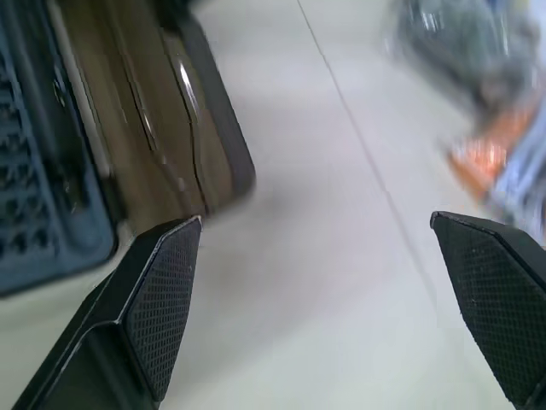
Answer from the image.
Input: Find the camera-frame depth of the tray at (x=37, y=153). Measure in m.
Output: 0.166 meters.
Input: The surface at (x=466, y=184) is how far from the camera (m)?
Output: 0.353 meters.
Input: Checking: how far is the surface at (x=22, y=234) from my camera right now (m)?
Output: 0.153 meters.
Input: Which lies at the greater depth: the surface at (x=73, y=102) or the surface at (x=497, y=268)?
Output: The surface at (x=73, y=102).
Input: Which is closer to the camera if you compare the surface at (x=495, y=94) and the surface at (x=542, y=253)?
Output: The surface at (x=542, y=253).
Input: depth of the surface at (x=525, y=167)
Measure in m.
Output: 0.357 meters.
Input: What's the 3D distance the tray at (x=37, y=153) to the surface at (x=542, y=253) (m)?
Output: 0.199 meters.
